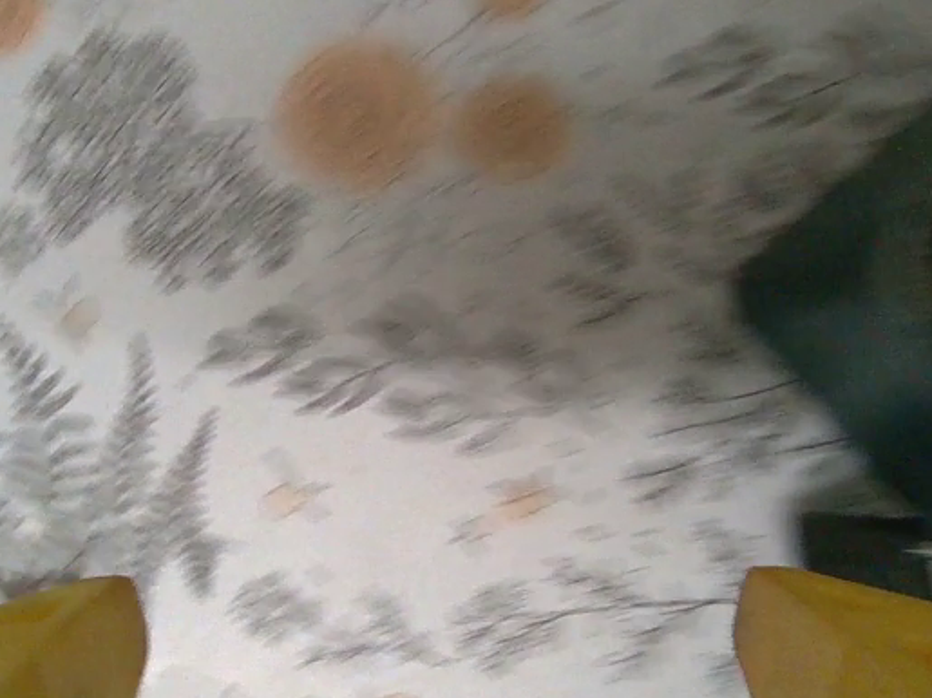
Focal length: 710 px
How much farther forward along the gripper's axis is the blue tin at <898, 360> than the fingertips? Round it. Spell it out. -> four centimetres
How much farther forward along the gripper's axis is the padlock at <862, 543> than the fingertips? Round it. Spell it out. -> six centimetres
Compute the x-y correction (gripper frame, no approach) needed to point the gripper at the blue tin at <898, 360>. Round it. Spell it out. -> eight centimetres right; one centimetre up
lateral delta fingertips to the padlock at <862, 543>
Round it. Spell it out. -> ten centimetres right
